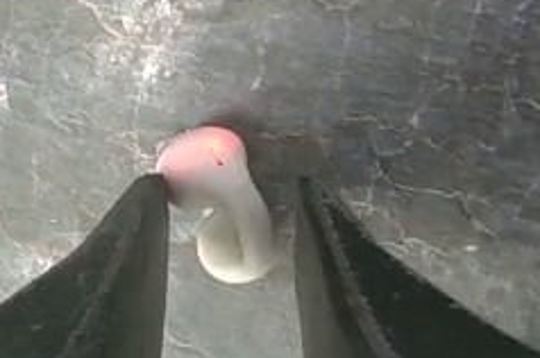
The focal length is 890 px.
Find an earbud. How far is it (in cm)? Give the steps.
Pixel: (200, 164)
Endpoints: (188, 131), (255, 278)
Size in pixels = √((255 - 188)² + (278 - 131)²) = 162 px
Real size ≈ 2.9 cm
Distance = focal length · real size / size in pixels = 890 · 2.9 / 162 = 15.9 cm
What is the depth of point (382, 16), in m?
0.142
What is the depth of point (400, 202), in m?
0.151
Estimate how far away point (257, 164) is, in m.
0.158
